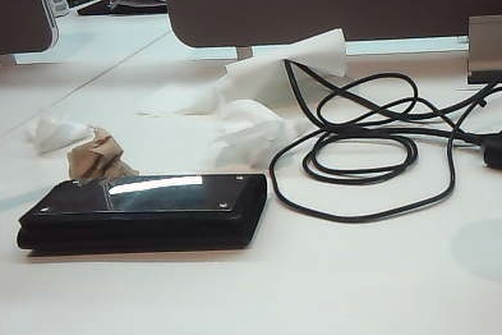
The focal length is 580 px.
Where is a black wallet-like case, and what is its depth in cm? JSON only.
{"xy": [144, 210], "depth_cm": 42.8}
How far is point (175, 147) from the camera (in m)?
0.595
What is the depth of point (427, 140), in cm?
55.4
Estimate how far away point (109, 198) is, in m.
0.451
